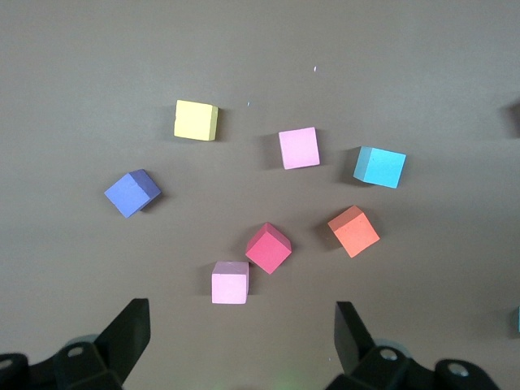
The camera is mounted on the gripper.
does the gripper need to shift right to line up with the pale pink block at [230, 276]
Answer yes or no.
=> no
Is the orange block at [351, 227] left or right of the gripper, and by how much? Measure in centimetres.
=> That's 16.6 cm to the right.
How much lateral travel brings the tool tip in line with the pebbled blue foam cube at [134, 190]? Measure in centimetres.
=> My estimate is 21.5 cm to the left.
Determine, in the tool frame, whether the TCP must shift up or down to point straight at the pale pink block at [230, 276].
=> Move the gripper down.
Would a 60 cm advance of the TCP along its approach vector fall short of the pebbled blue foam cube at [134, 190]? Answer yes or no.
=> no
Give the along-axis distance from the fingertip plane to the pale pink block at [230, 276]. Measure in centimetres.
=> Roughly 40.5 cm.
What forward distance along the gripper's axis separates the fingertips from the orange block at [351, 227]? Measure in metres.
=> Estimated 0.390 m.
